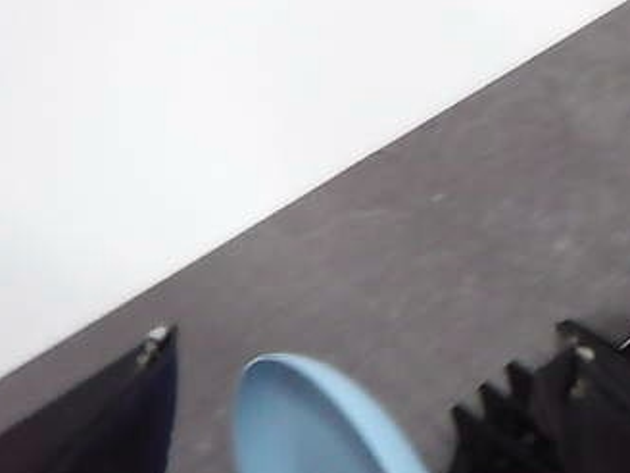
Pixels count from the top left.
Between the spot at pixel x=362, y=75 and the spot at pixel x=210, y=329, what's closest to the camera?
=> I'd say the spot at pixel x=210, y=329.
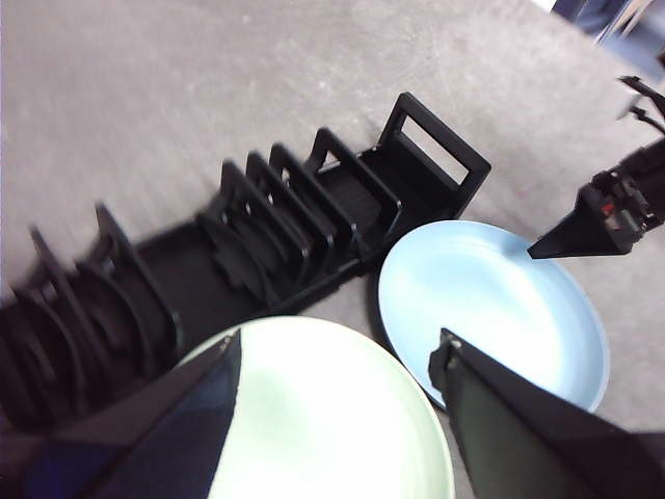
Between the spot at pixel x=72, y=465 and the spot at pixel x=243, y=226, what's closest to the camera?
=> I'd say the spot at pixel x=72, y=465.
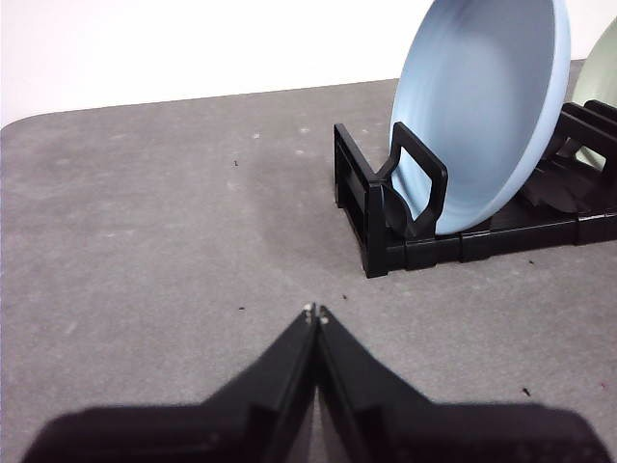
Between the spot at pixel x=93, y=193 and the spot at pixel x=102, y=248, what's closest to the camera?
=> I'd say the spot at pixel x=102, y=248.
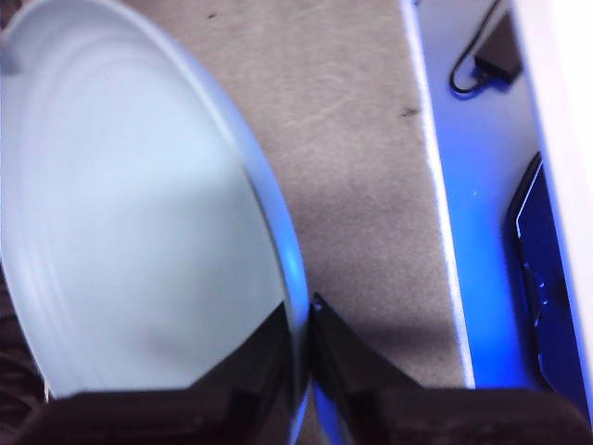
Between the spot at pixel x=339, y=431 and the spot at pixel x=342, y=291, what's closest to the camera?
=> I'd say the spot at pixel x=339, y=431.
